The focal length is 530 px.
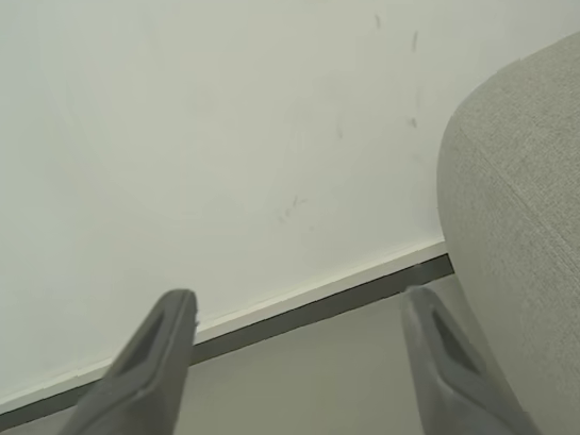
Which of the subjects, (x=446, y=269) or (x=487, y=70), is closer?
(x=487, y=70)

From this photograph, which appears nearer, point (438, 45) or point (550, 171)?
point (550, 171)

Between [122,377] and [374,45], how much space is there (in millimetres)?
588

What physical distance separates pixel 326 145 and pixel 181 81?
18.9 centimetres

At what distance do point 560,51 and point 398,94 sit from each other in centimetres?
21.9

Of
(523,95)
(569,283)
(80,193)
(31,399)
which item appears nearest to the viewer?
(569,283)

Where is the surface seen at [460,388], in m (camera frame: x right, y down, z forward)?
(0.028, 0.028, 0.082)

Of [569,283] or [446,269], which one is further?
[446,269]

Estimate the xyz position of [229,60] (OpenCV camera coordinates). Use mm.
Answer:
(-69, -179, 627)

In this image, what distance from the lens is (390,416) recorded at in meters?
0.621

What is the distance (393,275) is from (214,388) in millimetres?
331

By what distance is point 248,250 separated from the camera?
75.0 cm

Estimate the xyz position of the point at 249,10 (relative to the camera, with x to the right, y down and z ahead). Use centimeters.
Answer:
(-4.3, -22.5, 60.2)

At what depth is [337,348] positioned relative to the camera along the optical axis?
752mm

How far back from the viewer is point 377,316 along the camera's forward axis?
2.511ft

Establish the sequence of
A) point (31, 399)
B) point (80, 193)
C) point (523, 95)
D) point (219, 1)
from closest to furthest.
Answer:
point (523, 95), point (219, 1), point (80, 193), point (31, 399)

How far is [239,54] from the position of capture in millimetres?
624

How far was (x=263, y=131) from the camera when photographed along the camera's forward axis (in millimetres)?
666

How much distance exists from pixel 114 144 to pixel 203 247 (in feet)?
0.588

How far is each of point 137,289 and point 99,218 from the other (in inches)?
4.89

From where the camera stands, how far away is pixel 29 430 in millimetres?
890

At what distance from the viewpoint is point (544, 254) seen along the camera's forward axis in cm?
31.3

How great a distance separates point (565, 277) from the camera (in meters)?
0.290
